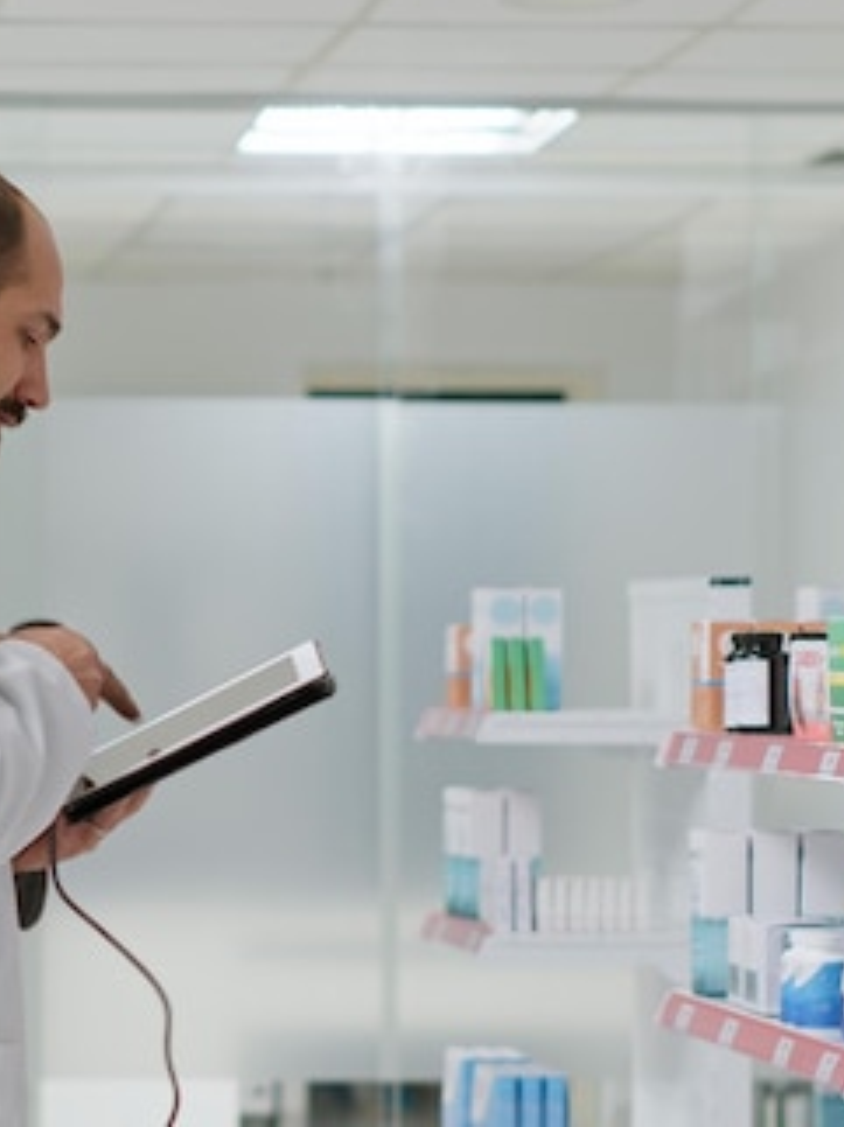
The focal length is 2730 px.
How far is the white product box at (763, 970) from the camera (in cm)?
400.8
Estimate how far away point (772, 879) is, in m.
4.277
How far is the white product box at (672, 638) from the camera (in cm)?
540.6
